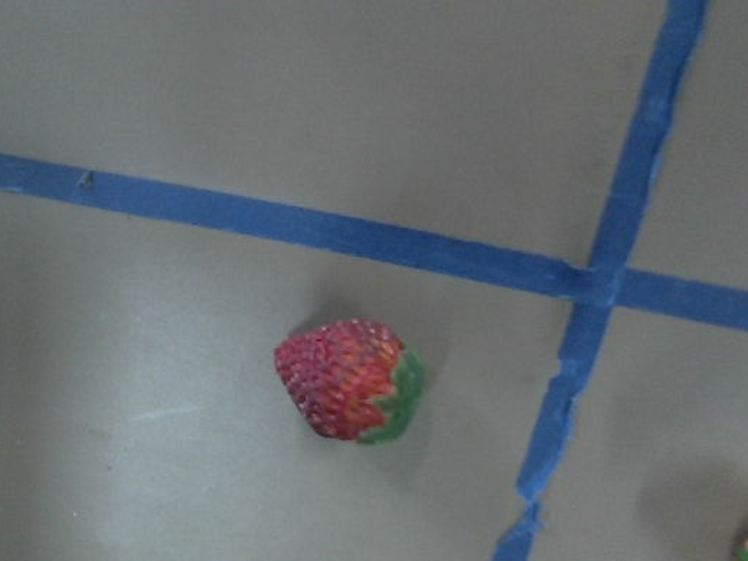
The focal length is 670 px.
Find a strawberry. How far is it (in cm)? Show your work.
Location: (352, 378)
Edge pixels: (296, 403), (419, 362)
Span in the image = √((419 − 296)² + (403 − 362)²) = 130 px
Real span ≈ 3.2 cm
Distance = focal length × real span / span in the image = 670 × 3.2 / 130 = 16.5 cm
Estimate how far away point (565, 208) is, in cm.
16.6
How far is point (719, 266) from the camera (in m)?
0.165
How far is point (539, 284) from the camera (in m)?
0.172
